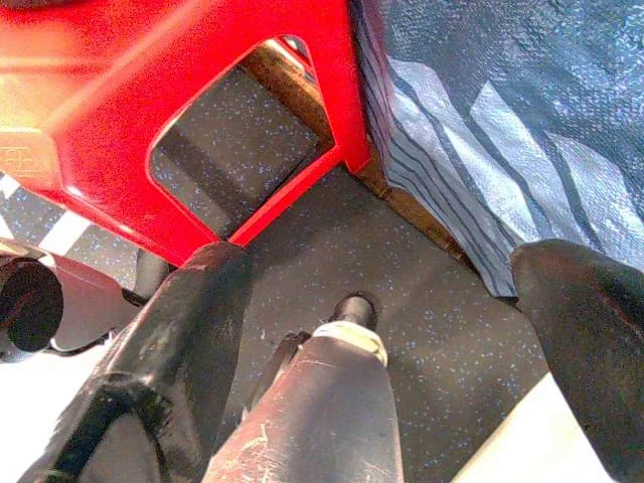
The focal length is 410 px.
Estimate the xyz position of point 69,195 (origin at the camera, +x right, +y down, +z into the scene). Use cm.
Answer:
(-18.2, -3.0, 29.4)

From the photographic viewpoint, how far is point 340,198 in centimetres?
64.6

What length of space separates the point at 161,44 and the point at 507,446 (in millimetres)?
639

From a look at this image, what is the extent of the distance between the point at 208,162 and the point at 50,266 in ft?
1.10

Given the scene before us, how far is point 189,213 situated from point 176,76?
165mm

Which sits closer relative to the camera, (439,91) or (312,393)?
(312,393)

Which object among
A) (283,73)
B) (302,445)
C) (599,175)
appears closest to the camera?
(302,445)

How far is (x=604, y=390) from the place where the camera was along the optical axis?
0.07 metres

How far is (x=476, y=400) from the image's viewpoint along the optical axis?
1.983 feet

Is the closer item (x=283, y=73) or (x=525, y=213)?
(x=525, y=213)

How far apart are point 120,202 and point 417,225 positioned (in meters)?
0.45

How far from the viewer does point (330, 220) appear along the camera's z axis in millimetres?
646

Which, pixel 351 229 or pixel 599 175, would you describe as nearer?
pixel 599 175

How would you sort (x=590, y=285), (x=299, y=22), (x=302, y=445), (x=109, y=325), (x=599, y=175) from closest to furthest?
(x=590, y=285) < (x=302, y=445) < (x=599, y=175) < (x=299, y=22) < (x=109, y=325)

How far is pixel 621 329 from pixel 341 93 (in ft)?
1.36

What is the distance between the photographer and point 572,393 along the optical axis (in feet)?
0.26

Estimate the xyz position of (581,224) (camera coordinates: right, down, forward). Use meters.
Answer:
(0.177, -0.009, 0.278)

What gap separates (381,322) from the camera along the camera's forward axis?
2.062 feet

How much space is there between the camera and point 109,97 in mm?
256

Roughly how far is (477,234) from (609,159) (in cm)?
25.1

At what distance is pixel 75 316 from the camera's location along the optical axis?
40.8 centimetres

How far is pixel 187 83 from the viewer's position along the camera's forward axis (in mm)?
288

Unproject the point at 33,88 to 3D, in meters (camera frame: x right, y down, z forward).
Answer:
(-0.176, -0.091, 0.249)
